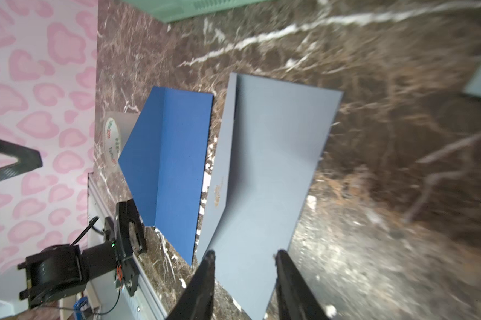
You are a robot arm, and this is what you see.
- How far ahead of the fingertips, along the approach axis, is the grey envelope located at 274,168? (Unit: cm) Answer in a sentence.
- The along-axis distance from the fingertips to the grey envelope located at 274,168 works out to 8.2 centimeters.
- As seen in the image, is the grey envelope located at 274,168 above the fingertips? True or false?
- True.
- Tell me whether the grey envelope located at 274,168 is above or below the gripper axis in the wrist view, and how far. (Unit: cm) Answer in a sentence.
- According to the wrist camera, the grey envelope located at 274,168 sits relative to the claw's center line at 0.6 centimeters up.
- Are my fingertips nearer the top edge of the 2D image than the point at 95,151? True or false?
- False.
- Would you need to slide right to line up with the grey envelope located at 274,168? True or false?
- true
